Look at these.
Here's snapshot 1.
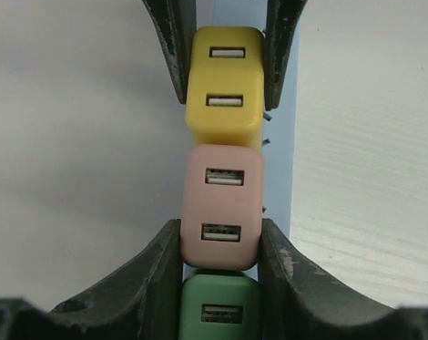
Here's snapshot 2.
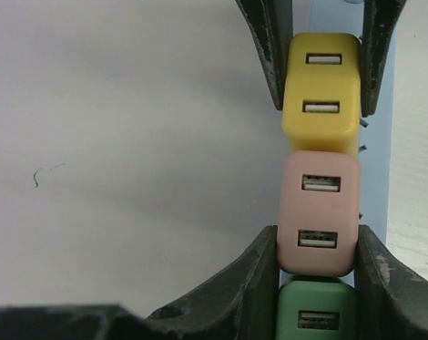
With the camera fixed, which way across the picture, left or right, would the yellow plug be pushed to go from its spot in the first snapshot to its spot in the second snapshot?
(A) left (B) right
B
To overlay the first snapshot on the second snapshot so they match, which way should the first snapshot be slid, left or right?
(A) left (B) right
B
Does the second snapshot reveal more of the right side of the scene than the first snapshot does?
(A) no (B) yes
A
